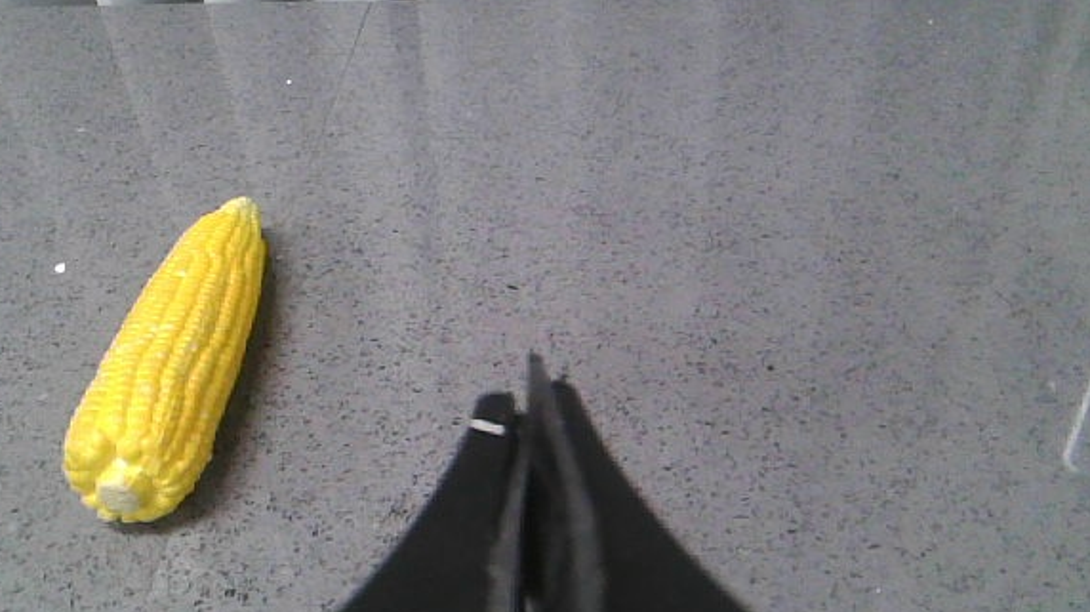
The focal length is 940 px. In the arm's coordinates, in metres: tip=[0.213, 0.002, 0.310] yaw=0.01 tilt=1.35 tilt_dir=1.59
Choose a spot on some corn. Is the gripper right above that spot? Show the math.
Corn: pixel (141, 435)
Spot straight below the gripper: below the picture
Gap right in the picture ≈ -0.145 m
Gap up in the picture ≈ 0.152 m
Picture right, in the arm's axes = (cos(yaw), sin(yaw)) = (cos(0.01), sin(0.01)) = (1.000, 0.010)
Picture up, in the arm's axes = (-sin(yaw), cos(yaw)) = (-0.010, 1.000)
Move = gap right * picture right + gap up * picture up = -0.145 * (1.000, 0.010) + 0.152 * (-0.010, 1.000) = (-0.147, 0.151) m
Target = tip + move = (0.213, 0.002) + (-0.147, 0.151) = (0.066, 0.153) m
Length of the move = sqrt((-0.147)^2 + 0.151^2) = 0.211 m
Lined up (within 0.02 m)? 0.211 >= 0.02, so no
